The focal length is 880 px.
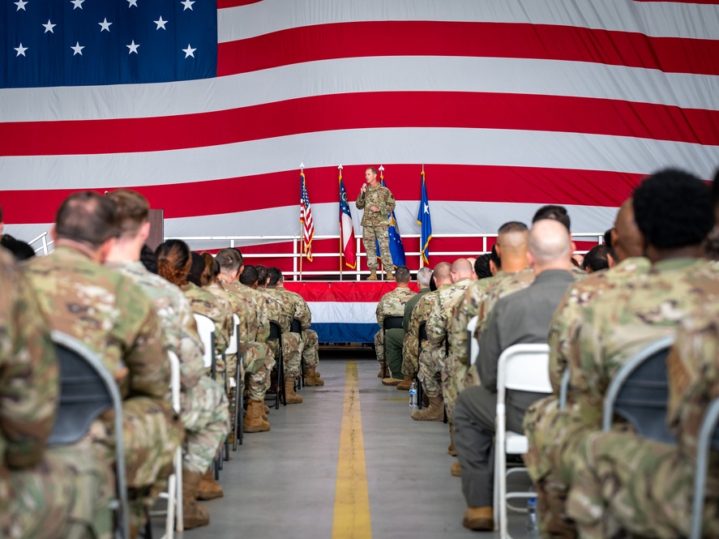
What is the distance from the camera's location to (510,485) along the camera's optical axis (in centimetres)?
435

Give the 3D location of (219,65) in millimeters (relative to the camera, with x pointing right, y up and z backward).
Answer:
(-2191, 3192, -13735)

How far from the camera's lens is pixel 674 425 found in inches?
67.1

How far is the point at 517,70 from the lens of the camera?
1309cm

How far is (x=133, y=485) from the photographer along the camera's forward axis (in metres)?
2.33

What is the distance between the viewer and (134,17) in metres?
14.0

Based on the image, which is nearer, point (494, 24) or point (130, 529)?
point (130, 529)

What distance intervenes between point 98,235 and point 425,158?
10680 mm

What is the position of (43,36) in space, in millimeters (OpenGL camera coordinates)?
(-5021, 3708, -13942)

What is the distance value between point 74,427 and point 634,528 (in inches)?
51.2

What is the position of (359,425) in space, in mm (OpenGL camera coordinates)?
(0, -1138, -6402)

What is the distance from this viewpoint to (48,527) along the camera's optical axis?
1692mm

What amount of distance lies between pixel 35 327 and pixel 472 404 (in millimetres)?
2247

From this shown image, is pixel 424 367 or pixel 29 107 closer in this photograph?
pixel 424 367

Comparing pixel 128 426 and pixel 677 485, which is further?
pixel 128 426

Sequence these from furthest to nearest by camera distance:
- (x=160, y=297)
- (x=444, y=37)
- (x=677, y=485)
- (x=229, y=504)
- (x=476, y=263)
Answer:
(x=444, y=37) → (x=476, y=263) → (x=229, y=504) → (x=160, y=297) → (x=677, y=485)

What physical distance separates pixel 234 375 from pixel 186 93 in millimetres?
9268

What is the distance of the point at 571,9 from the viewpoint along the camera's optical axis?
43.2 ft

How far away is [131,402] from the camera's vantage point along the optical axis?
2.44 m

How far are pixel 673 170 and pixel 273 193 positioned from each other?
36.7 feet

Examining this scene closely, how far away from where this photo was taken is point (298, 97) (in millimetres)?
13267

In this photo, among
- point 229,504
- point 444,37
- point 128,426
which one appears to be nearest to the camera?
point 128,426

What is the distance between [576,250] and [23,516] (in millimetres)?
12026
